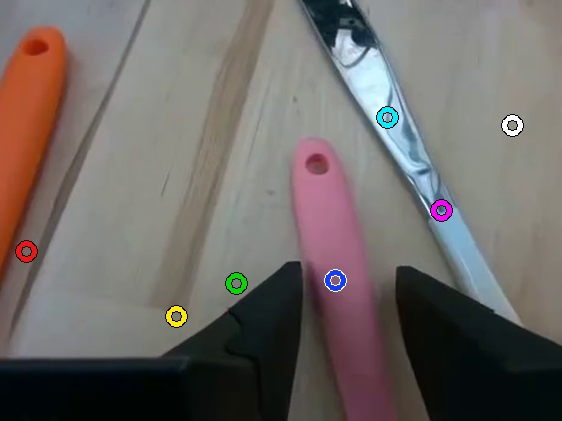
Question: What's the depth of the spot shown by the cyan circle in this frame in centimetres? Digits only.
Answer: 11.7

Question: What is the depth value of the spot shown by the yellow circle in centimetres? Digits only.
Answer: 10.2

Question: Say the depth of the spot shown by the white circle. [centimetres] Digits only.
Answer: 11.9

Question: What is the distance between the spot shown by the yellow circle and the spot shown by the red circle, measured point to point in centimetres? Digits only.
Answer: 4.5

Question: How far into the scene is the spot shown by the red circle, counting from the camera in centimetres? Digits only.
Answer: 10.8

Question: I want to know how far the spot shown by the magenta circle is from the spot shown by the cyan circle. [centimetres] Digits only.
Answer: 3.3

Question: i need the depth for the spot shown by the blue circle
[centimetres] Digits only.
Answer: 10.0

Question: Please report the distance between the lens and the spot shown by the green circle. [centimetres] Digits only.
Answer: 10.5

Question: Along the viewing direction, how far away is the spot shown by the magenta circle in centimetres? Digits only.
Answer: 10.7

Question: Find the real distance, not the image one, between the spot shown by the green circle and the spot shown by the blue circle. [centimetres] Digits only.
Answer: 2.7

